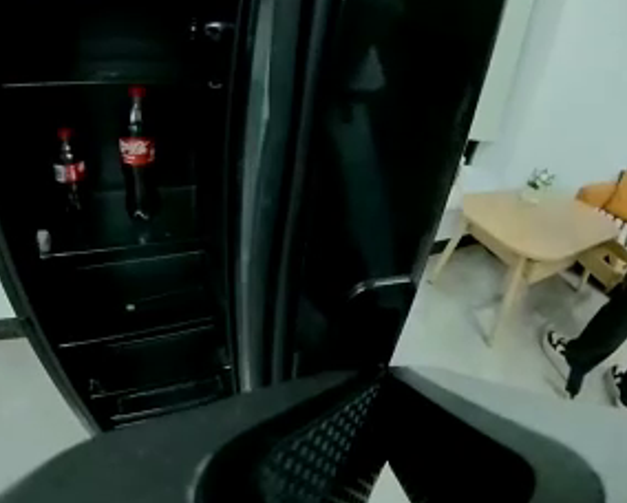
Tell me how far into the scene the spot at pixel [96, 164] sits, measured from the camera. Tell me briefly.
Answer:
Maybe 25.1 in.
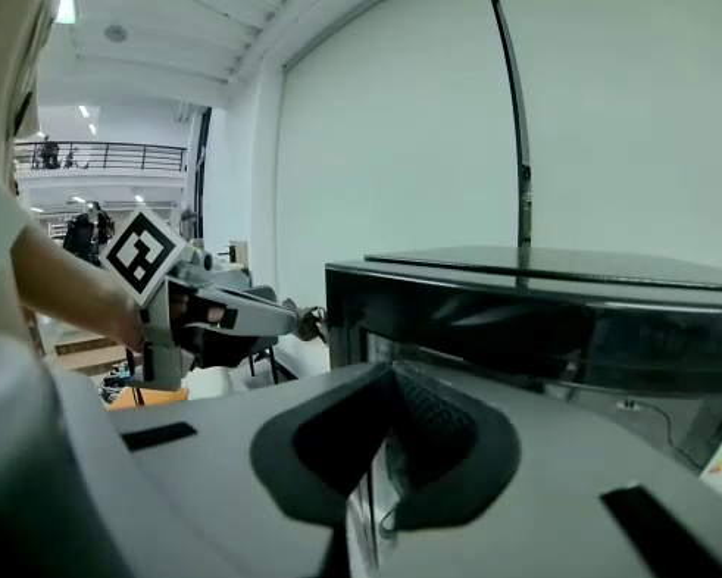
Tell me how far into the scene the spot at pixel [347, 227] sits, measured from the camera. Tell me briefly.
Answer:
Maybe 45.5 in.
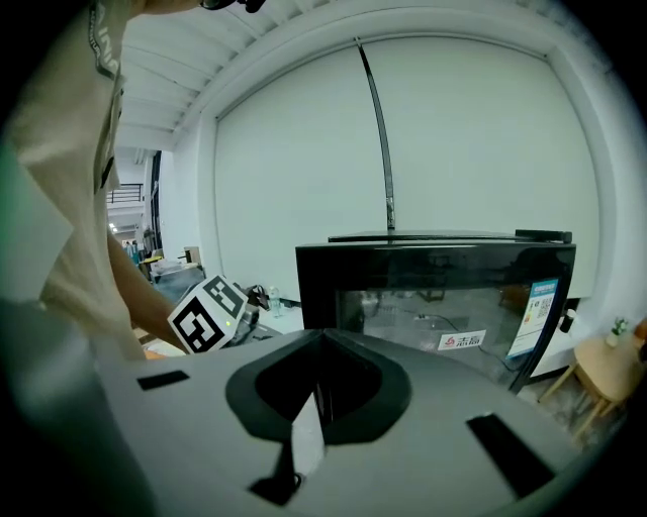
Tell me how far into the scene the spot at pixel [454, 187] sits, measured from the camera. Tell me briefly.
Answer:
Maybe 24.9 in.
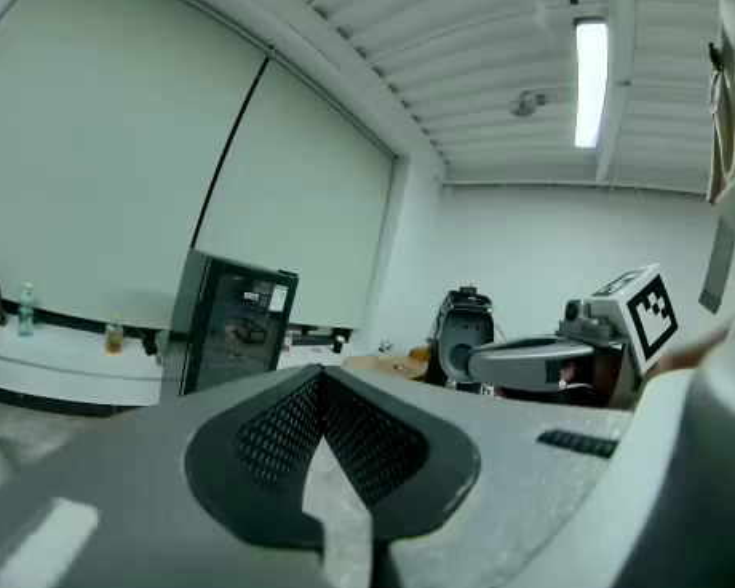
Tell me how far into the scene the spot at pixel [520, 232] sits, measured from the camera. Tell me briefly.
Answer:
Maybe 107.2 in.
